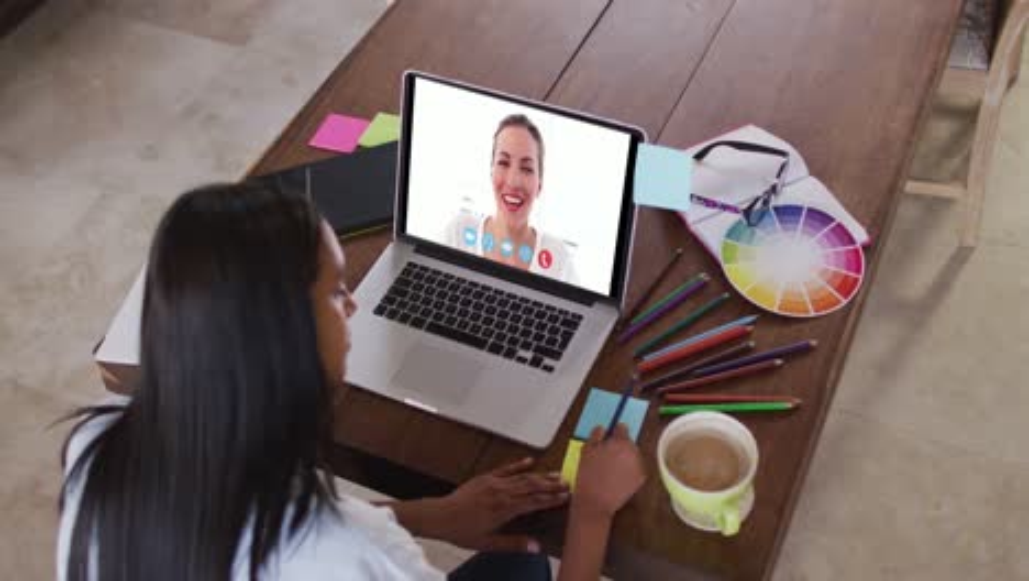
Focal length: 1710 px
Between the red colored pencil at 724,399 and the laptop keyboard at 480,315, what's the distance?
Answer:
approx. 36 centimetres
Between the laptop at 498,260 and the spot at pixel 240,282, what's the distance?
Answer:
approx. 64 centimetres
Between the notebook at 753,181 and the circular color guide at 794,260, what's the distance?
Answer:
approx. 17 centimetres
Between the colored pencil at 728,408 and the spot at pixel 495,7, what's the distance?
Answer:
approx. 94 centimetres
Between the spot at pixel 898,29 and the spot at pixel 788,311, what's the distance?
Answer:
approx. 66 centimetres
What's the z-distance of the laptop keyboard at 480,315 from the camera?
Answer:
approx. 237 centimetres
